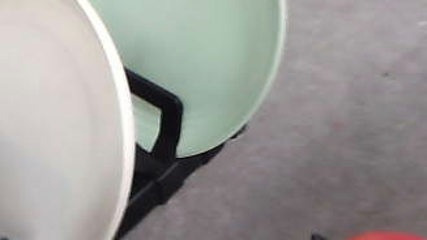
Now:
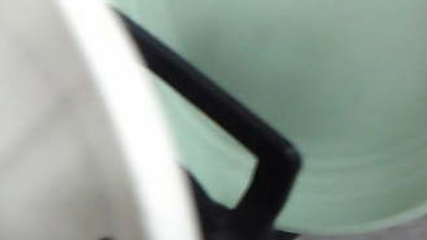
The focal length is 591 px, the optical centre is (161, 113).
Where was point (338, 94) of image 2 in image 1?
[202, 79]
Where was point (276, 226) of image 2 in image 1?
[176, 155]
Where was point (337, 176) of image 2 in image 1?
[205, 122]
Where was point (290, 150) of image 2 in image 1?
[175, 100]
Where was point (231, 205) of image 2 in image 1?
[151, 150]
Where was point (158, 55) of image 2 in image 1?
hidden
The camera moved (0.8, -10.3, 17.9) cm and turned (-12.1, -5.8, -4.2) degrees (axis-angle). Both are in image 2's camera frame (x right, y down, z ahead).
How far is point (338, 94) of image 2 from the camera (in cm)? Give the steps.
Match in image 1: (202, 79)
Lens distortion: small
Corrected for the turn = (202, 79) rotated by (12.1, 5.8, 4.2) degrees = (273, -45)
Parallax in y = -45 - 94 = -139 px
Pixels from centre = -45 - 113 = -158 px
Depth = (focal length · move down - pixels from centre · move ahead) / parallax = (591 · (-10.3) - (-158) · 17.9) / (-139) = (-6087.3 - (-2828.2)) / (-139) = -3259.1 / (-139) = 23.4 cm
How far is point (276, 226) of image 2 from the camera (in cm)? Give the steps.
Match in image 1: (176, 155)
Lens distortion: small
Corrected for the turn = (176, 155) rotated by (12.1, 5.8, 4.2) degrees = (238, 33)
Parallax in y = 33 - 226 = -193 px
Pixels from centre = 33 - 113 = -80 px
Depth = (focal length · move down - pixels from centre · move ahead) / parallax = (591 · (-10.3) - (-80) · 17.9) / (-193) = (-6087.3 - (-1432)) / (-193) = -4655.3 / (-193) = 24.1 cm
